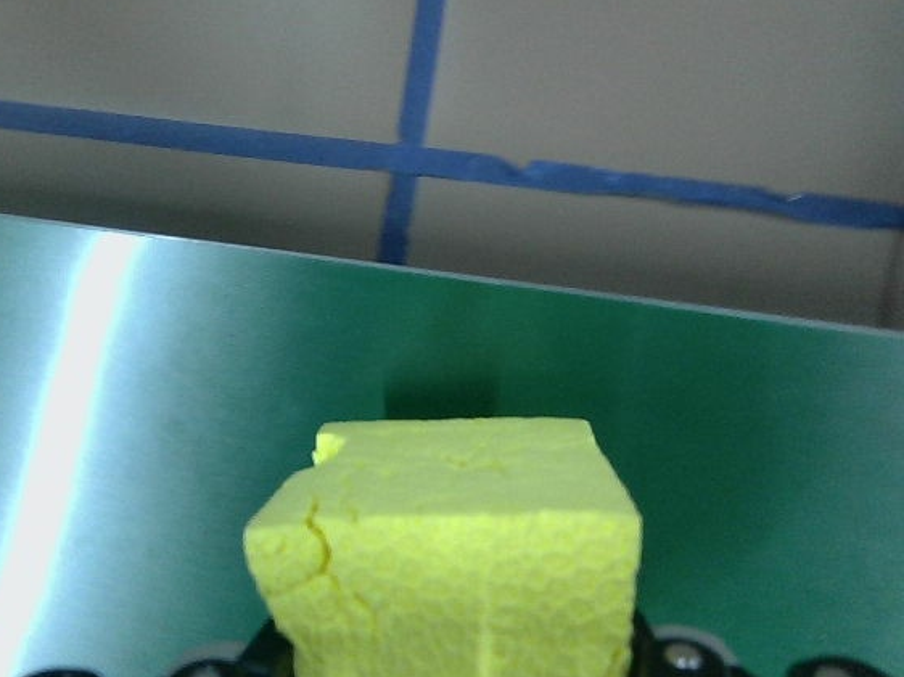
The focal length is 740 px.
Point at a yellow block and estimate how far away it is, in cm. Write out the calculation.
Position in the image: (447, 562)
Opposite edges: (248, 562), (637, 562)
Size in pixels = 637 - 248 = 389 px
Actual size ≈ 6.3 cm
Depth = focal length · actual size / size in pixels = 740 · 6.3 / 389 = 12.0 cm
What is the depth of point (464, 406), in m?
0.185
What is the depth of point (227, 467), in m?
0.191
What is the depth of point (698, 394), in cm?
18.1
